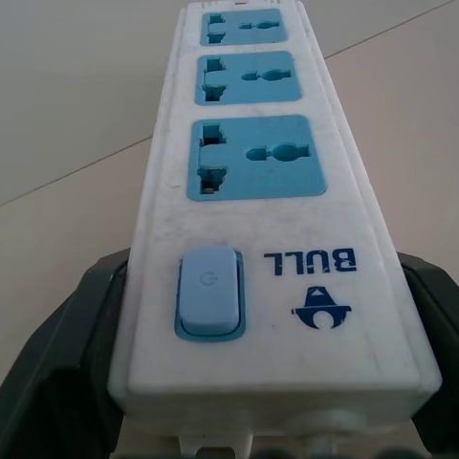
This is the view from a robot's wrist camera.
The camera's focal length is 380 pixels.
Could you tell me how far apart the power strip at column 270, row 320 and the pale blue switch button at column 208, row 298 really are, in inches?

0.4 in

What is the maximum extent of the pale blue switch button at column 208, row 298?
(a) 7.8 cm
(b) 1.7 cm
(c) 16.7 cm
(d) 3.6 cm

b

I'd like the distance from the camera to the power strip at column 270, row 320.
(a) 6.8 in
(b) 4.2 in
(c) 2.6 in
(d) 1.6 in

c

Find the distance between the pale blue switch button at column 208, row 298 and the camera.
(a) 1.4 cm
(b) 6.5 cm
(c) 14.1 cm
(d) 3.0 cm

b

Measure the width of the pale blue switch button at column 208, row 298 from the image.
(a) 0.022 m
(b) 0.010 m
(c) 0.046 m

b

